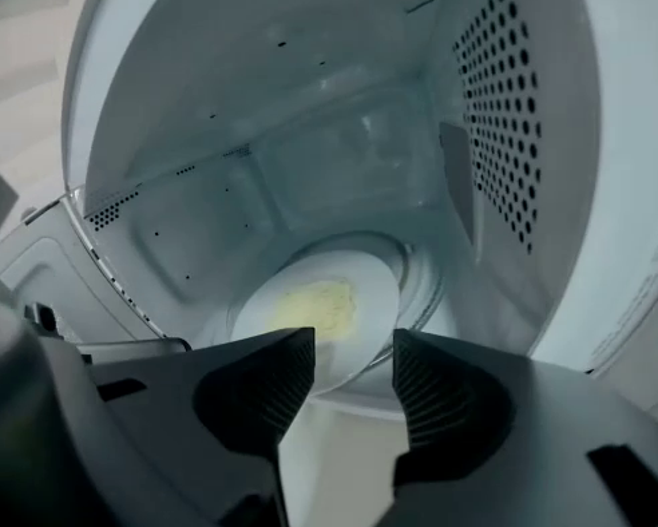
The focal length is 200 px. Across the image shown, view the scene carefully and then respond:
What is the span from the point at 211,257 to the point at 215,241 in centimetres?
2.5

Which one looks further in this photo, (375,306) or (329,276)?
(329,276)

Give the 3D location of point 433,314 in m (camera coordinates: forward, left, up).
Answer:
(0.143, -0.079, -0.042)

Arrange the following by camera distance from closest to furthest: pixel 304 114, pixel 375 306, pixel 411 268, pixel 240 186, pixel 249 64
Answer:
pixel 249 64 < pixel 375 306 < pixel 411 268 < pixel 304 114 < pixel 240 186

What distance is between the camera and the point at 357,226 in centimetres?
29.7

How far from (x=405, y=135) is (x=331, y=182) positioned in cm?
13.7

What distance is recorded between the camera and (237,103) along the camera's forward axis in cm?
15.2

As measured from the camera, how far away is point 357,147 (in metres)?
0.25

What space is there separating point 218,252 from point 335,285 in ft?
0.65

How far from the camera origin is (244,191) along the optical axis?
0.32m

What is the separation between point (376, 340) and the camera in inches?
5.40

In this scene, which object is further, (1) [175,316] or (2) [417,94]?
(1) [175,316]

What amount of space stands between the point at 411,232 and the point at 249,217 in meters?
0.26

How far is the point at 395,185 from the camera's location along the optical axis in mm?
270

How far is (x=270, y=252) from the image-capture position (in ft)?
1.09

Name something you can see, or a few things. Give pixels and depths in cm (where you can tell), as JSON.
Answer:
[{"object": "round white plate", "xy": [376, 293], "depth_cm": 16.4}, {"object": "clear glass turntable", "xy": [423, 278]}]

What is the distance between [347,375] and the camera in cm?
13.2

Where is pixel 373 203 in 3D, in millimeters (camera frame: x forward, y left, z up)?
(302, -70, 93)
